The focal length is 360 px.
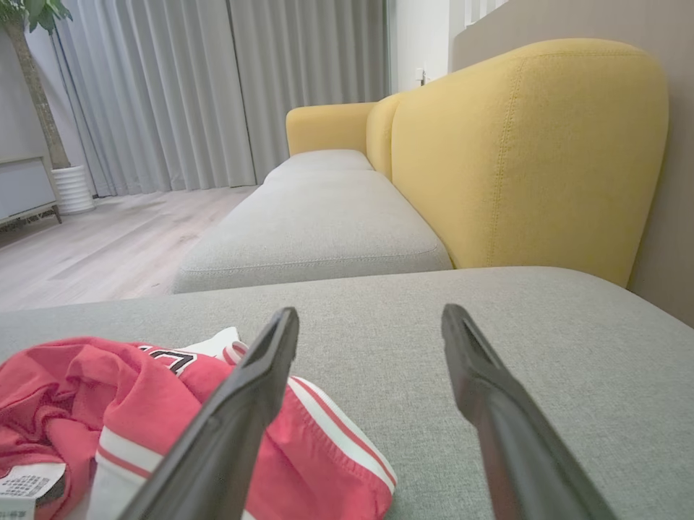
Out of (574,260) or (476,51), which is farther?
(476,51)

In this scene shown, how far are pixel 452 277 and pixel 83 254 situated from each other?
2.19 metres

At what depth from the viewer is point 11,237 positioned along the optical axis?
252.5 centimetres

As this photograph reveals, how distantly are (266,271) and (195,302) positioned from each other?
0.23 metres

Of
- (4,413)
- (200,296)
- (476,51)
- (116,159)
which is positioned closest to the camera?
(4,413)

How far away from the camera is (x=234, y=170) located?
3.78 m

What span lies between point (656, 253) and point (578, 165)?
0.773 feet

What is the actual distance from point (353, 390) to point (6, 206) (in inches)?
119.22

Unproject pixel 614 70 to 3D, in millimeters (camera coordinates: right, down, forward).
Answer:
(398, -284, 521)

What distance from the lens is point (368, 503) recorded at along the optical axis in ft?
0.55

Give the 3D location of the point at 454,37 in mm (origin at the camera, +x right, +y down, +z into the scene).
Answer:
(489, -1013, 1664)

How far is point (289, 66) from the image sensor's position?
11.417 feet

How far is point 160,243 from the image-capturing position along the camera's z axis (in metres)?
2.06

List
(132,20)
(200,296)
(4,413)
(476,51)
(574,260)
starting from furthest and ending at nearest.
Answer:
(132,20), (476,51), (574,260), (200,296), (4,413)

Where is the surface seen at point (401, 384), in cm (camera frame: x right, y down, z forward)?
(4.3, 9.8, 27.1)

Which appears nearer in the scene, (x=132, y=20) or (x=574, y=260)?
(x=574, y=260)

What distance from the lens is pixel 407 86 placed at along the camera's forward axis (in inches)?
105.93

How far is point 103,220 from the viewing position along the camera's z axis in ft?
9.00

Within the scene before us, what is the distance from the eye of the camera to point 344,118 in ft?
9.12

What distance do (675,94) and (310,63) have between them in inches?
134.88

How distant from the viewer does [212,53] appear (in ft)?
11.15

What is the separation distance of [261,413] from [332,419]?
12.4cm
